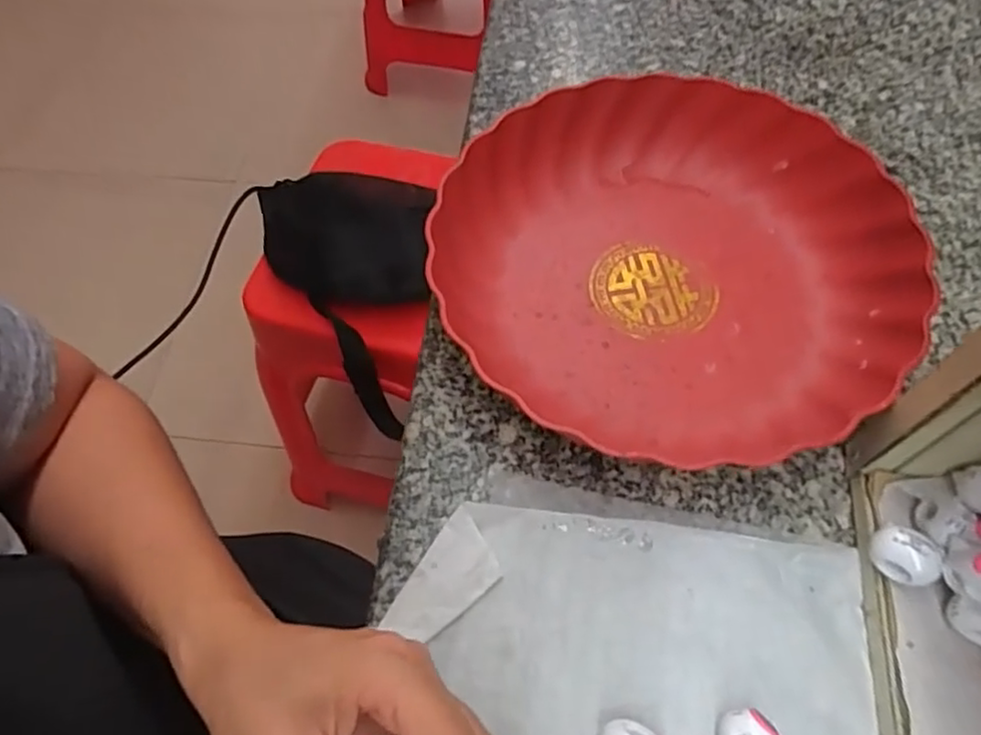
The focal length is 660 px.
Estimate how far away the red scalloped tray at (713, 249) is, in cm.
35.8
